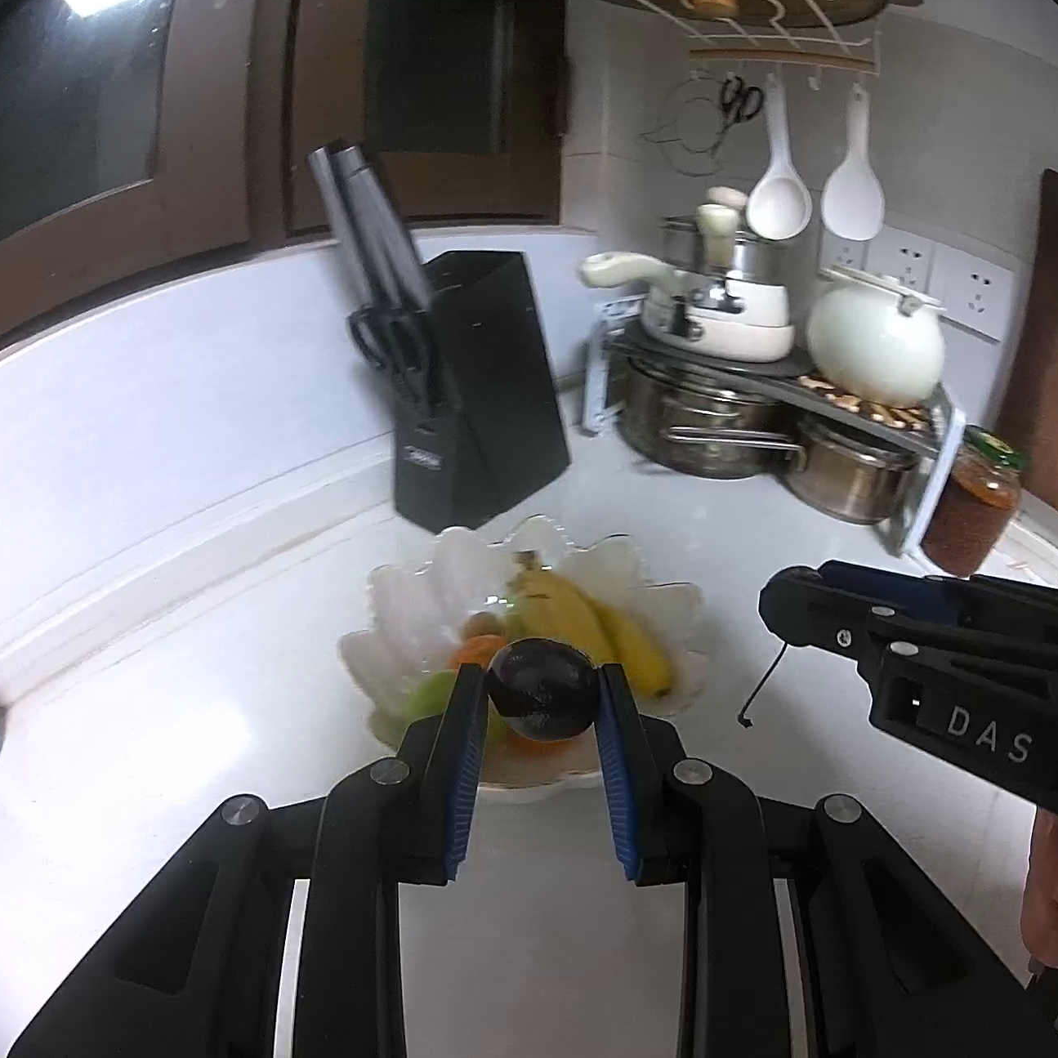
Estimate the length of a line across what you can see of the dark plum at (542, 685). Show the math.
True span ≈ 2.4 cm
Edge pixels: (542, 638), (542, 740)
Span in pixels = 740 − 638 = 102 px
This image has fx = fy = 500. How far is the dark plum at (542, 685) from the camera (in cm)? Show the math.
Depth = focal length × true span ÷ span in pixels = 500 × 2.4 ÷ 102 = 11.8 cm
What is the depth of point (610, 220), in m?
0.518
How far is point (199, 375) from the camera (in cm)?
29.6
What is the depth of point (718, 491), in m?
0.508
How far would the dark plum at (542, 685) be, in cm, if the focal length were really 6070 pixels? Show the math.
Depth = focal length × true span ÷ span in pixels = 6070 × 2.4 ÷ 102 = 142.8 cm
